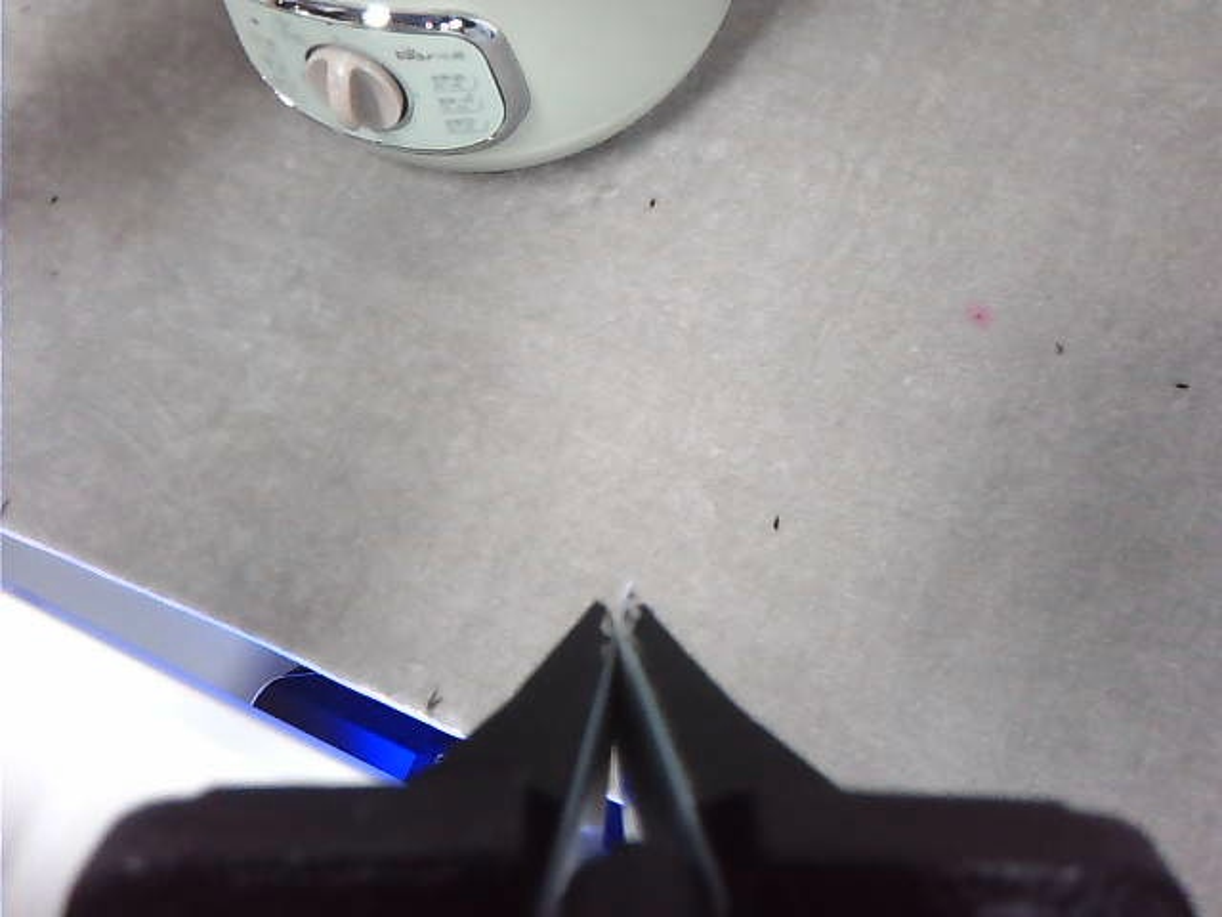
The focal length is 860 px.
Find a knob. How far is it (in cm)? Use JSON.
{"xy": [354, 85], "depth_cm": 33.3}
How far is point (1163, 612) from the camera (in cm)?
35.0
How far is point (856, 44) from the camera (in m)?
0.433
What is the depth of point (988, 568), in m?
0.360
